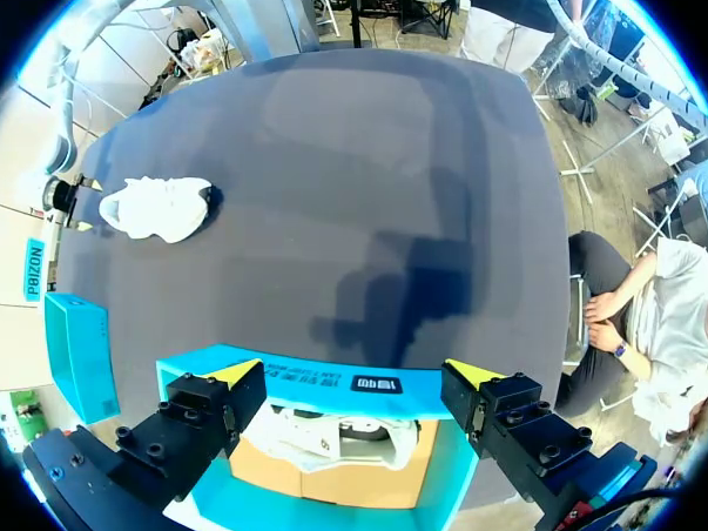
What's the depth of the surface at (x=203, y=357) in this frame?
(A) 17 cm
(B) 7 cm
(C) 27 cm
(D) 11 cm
(C)
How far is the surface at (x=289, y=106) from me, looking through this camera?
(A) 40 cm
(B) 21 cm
(A)
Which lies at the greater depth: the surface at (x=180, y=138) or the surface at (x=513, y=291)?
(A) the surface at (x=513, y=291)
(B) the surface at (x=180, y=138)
(B)
